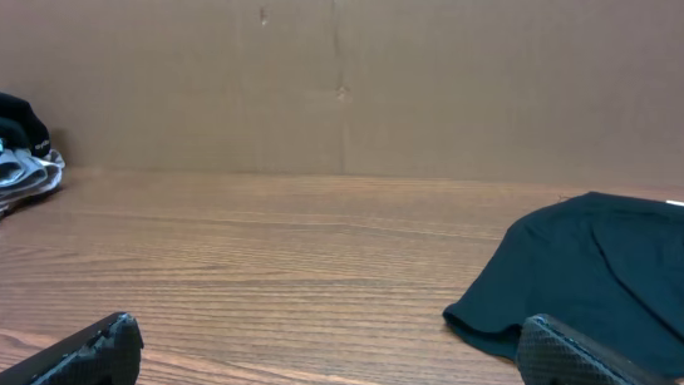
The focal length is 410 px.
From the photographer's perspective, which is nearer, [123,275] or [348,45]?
[123,275]

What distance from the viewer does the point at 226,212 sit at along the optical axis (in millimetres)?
554

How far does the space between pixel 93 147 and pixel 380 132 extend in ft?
1.670

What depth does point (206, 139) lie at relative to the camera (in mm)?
660

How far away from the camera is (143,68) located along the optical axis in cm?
61.7

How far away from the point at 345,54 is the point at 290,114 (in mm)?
123

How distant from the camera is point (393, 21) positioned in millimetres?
533

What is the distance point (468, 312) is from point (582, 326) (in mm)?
88

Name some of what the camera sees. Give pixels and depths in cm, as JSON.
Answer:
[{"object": "brown cardboard wall", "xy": [333, 64], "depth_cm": 57.1}]

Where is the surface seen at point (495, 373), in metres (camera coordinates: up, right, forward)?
(-0.135, 0.114, 0.307)

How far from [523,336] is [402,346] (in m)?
0.253

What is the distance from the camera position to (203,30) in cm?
57.5

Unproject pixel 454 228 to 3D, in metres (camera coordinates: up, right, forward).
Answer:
(-0.043, 0.135, 0.493)

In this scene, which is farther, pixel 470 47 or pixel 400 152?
pixel 400 152

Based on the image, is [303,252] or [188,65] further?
[188,65]

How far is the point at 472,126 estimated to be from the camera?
581 millimetres

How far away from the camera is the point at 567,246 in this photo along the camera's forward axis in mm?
440

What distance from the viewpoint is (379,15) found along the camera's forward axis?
0.532 m
